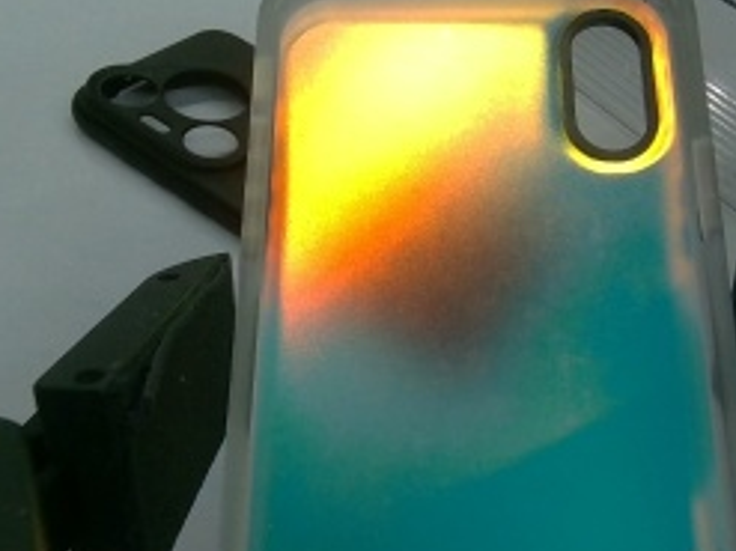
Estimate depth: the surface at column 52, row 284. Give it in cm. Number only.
18.5
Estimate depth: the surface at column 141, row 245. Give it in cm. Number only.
20.0
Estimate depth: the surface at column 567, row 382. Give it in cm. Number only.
8.0
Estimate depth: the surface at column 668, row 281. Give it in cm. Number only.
8.2
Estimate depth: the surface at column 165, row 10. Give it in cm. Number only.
28.4
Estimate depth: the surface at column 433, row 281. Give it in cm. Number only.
8.6
